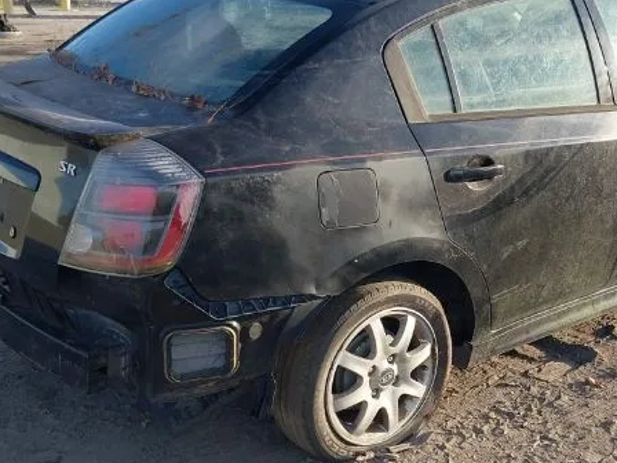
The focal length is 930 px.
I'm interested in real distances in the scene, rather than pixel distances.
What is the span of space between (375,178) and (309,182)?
0.82 feet

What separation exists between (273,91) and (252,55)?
29 cm

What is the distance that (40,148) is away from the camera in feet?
10.2

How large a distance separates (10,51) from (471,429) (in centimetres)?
1415

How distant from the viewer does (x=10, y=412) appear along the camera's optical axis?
380cm

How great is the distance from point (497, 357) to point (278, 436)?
1187 millimetres

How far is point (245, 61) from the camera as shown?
335cm

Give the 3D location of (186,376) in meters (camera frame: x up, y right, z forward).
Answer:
(-0.46, -0.38, 2.99)

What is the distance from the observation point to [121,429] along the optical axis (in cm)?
370

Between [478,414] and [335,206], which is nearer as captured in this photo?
[335,206]

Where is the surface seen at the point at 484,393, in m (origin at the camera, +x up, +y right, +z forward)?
(-0.69, 0.74, 3.90)

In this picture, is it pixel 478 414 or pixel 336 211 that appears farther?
pixel 478 414

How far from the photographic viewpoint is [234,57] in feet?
11.2

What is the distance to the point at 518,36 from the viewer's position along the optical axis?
362cm

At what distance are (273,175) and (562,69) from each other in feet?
4.76

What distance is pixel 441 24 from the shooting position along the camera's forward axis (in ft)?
11.2

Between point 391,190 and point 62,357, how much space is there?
1.19 meters

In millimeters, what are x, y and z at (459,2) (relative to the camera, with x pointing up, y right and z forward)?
(857, 564, 3475)

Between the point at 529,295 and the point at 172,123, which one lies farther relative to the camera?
the point at 529,295

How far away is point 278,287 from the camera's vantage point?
9.85 ft

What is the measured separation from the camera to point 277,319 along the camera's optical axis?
303 cm
